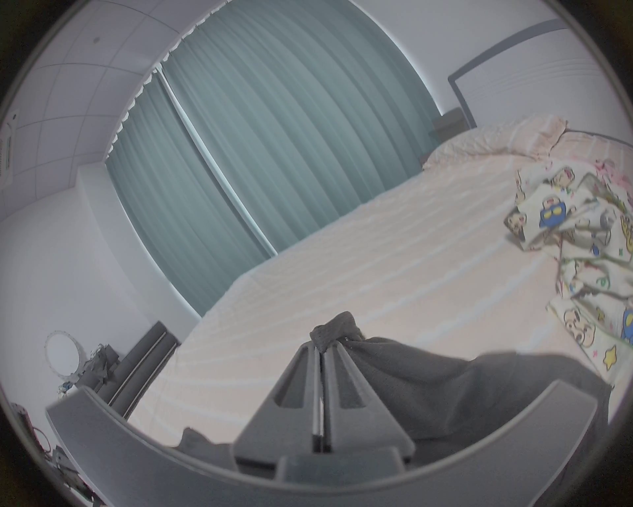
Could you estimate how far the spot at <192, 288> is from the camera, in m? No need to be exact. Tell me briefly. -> In camera coordinates, the spot at <192, 288> has a depth of 1.84 meters.
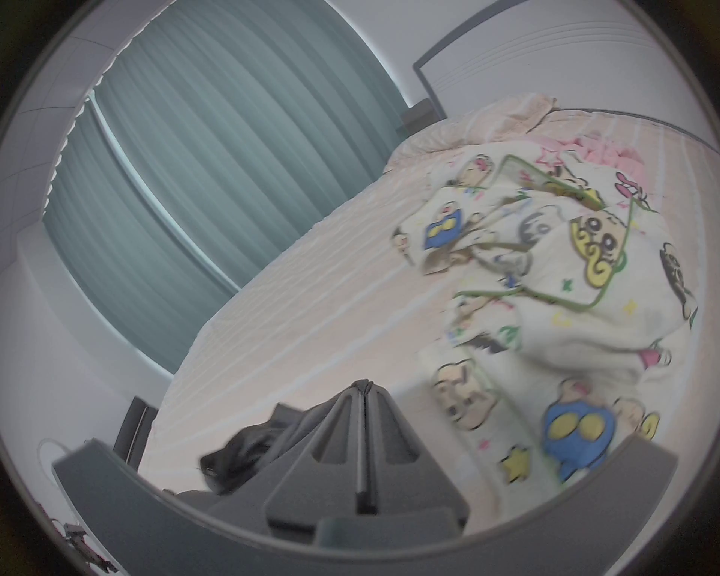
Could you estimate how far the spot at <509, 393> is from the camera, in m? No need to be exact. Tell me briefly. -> In camera coordinates, the spot at <509, 393> has a depth of 0.08 meters.
